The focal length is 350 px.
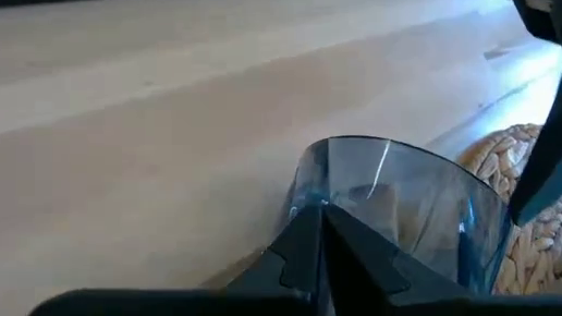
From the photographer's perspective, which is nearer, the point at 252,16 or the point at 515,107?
the point at 252,16

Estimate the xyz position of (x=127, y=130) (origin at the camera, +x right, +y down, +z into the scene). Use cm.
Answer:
(-6.5, -1.2, 14.8)

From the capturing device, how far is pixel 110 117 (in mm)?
146

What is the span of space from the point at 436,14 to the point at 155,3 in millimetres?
236

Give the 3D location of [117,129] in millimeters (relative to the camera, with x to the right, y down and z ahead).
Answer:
(-68, -12, 147)

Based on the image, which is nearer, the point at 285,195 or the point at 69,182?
the point at 69,182

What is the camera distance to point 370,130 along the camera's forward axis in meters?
0.220

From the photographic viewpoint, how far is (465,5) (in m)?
0.327

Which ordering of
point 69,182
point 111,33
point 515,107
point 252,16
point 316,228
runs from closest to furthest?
point 316,228, point 69,182, point 111,33, point 252,16, point 515,107

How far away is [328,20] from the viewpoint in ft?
0.753

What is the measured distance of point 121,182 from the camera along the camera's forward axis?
142 mm

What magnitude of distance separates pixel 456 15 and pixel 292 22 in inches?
7.39

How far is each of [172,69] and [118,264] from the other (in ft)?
0.292

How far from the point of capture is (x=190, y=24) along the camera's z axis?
17.8 cm

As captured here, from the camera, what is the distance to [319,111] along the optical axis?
0.667 ft

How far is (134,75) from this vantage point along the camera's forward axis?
15.6cm

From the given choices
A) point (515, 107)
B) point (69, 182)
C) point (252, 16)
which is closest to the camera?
point (69, 182)

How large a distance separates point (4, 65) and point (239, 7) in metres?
0.114

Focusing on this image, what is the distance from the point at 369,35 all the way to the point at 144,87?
162 millimetres

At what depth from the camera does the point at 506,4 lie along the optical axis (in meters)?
0.369

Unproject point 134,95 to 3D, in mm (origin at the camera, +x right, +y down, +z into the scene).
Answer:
(-64, -27, 154)

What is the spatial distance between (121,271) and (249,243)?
0.054 m

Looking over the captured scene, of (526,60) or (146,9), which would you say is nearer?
(146,9)
